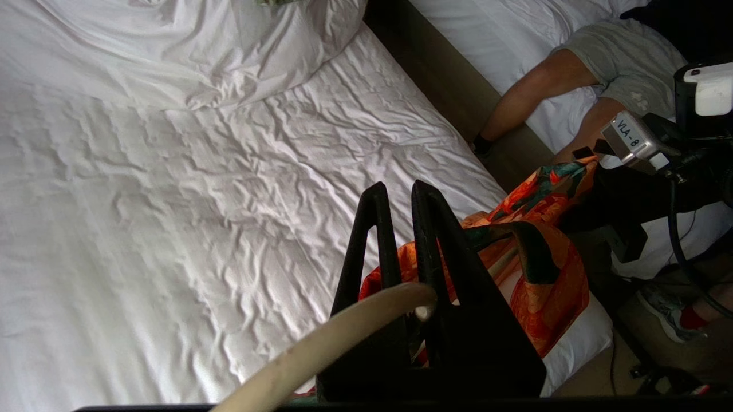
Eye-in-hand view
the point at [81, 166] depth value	33.6 in
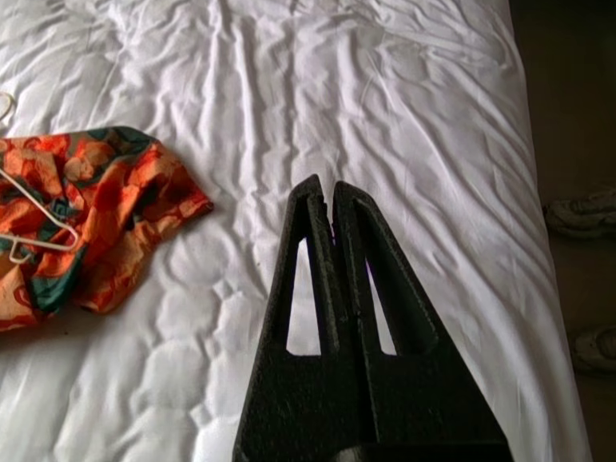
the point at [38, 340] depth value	20.4 in
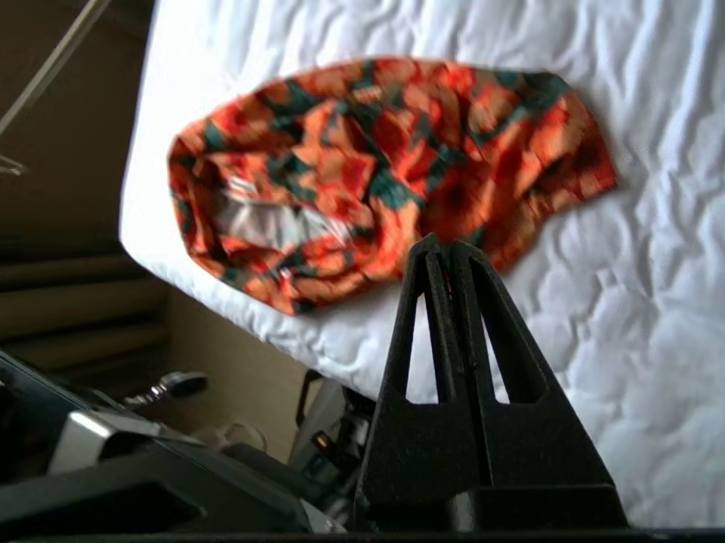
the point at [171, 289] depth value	68.1 in
